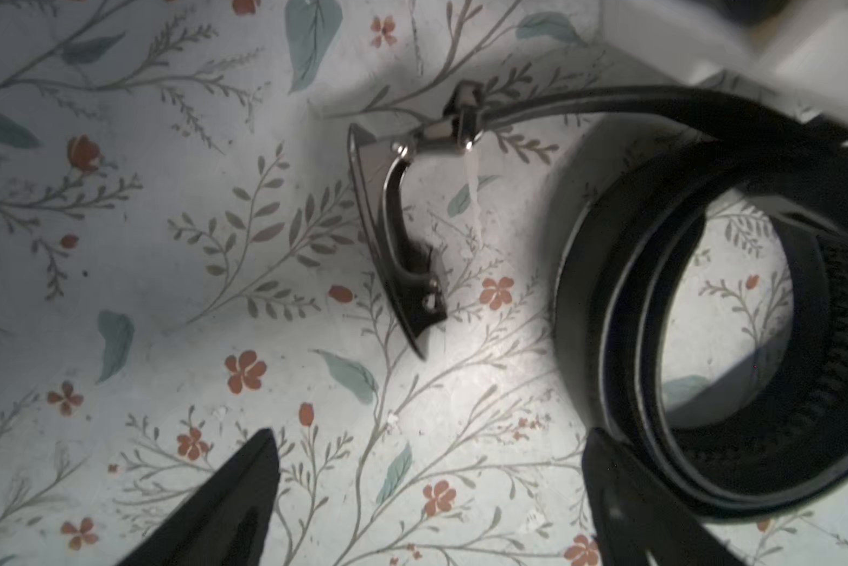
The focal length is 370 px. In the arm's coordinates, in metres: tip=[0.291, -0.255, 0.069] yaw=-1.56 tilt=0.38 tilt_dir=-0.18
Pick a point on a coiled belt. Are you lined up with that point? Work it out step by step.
Coiled belt: pixel (606, 308)
Where the gripper would land: (418, 359)
Gap right in the image ≈ 0.061 m
Gap up in the image ≈ 0.027 m
Image right, in the arm's axes = (cos(yaw), sin(yaw)) = (cos(-1.56), sin(-1.56)) = (0.011, -1.000)
Image up, in the arm's axes = (-sin(yaw), cos(yaw)) = (1.000, 0.011)
Move = gap right * image right + gap up * image up = 0.061 * (0.011, -1.000) + 0.027 * (1.000, 0.011) = (0.028, -0.061) m
Target = tip + move = (0.291, -0.255) + (0.028, -0.061) = (0.319, -0.316) m
Distance to move = sqrt(0.028^2 + (-0.061)^2) = 0.067 m
Lined up (within 0.02 m)? 0.067 >= 0.02, so no
